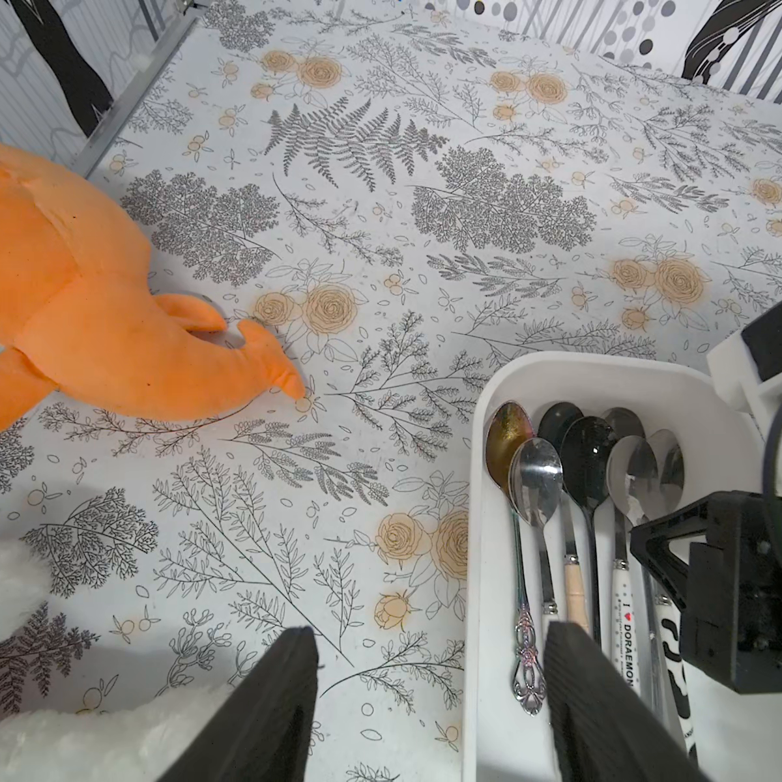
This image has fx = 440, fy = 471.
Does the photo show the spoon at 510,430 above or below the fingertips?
The spoon at 510,430 appears above the fingertips in the photo.

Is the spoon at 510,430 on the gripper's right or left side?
Hmm, right.

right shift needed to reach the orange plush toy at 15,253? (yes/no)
No.

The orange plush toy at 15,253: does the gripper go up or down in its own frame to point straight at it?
It's up.

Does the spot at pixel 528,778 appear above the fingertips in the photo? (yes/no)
No.

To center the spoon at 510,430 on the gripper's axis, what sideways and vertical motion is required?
Go 2.2 inches right and 2.3 inches down.

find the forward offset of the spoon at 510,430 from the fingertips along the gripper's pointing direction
Estimated 7.1 inches.

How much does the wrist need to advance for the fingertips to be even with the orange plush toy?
6.8 inches forward.

